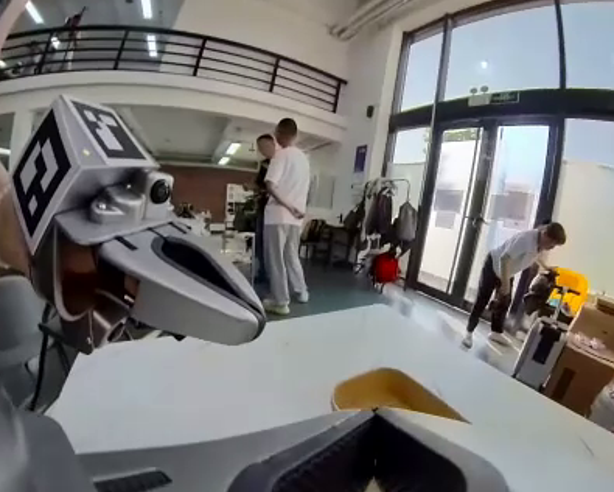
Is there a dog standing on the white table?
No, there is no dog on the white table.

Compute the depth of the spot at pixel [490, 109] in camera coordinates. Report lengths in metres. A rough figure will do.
About 2.1 meters.

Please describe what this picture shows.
The picture shows grey gripper parts, one bearing a cube with black-and-white markers, around a white table holding a shallow tan container, with several people standing or bending in a bright, high-ceilinged room beyond.

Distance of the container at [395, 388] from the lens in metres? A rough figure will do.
About 0.3 meters.

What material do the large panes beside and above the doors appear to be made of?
Transparent glass

